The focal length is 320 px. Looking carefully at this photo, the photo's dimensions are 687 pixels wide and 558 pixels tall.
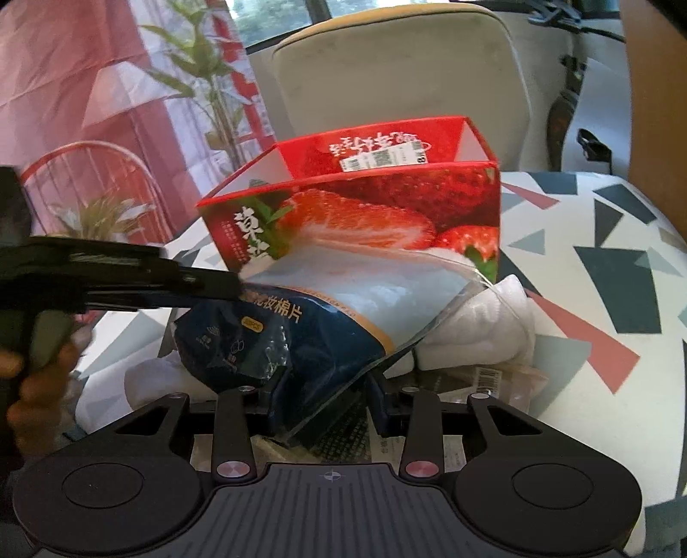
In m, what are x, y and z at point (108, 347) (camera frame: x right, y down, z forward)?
(-0.324, 0.069, 0.390)

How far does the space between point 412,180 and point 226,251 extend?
0.222 metres

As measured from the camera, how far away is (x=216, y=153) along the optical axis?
2.458ft

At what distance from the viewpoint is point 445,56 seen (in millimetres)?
355

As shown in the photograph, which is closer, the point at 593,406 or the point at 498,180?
the point at 593,406

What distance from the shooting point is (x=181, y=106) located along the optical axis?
0.615 meters

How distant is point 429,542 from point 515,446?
34 mm

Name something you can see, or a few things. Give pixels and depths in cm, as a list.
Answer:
- patterned table (601, 266): 25.6 cm
- red box (387, 206): 26.5 cm

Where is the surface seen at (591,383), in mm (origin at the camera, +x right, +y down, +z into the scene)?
(201, 64, 177)

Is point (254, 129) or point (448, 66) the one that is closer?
point (448, 66)

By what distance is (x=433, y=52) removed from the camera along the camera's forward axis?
0.354 metres

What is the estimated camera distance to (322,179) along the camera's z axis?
0.868 ft

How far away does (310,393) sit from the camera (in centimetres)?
13.3

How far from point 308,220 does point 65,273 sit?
221 mm

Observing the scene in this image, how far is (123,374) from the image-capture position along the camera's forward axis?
33.4cm

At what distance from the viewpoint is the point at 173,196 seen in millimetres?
655

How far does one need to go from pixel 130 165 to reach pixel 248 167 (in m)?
0.331

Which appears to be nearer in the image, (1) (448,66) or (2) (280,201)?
(2) (280,201)
